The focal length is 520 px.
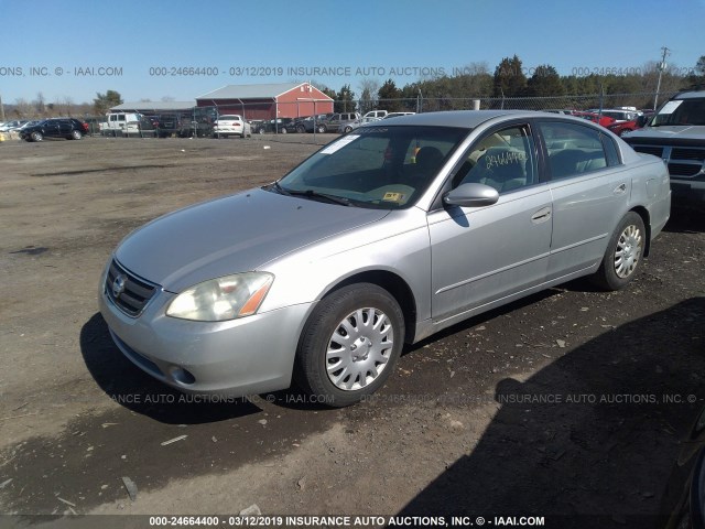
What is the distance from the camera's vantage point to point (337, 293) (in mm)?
2908

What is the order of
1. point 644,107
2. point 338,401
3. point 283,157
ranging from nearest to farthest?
point 338,401 < point 283,157 < point 644,107

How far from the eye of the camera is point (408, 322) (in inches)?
132

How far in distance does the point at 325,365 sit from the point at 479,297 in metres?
1.30

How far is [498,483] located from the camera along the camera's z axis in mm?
2498

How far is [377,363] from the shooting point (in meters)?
3.17

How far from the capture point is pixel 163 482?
2547mm

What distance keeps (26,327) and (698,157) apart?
25.7 ft

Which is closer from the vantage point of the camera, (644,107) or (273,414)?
(273,414)

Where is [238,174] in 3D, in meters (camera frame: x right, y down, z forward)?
(-3.00, -2.36, 13.71)

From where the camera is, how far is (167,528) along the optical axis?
7.50 feet

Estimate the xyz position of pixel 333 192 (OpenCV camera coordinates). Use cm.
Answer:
(-14, -52, 373)

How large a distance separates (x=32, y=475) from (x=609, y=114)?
3003cm

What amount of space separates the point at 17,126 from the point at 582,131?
59.6m

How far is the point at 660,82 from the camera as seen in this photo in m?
39.0

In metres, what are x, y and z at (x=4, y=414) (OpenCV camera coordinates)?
(-2.08, 0.90, 3.11)

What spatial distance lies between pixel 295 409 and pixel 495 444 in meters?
1.16

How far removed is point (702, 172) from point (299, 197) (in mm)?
5731

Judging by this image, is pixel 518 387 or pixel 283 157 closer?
pixel 518 387

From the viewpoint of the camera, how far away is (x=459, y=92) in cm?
4684

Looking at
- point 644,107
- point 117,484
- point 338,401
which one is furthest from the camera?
point 644,107

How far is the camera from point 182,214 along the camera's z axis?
379cm

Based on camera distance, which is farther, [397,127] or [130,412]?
[397,127]
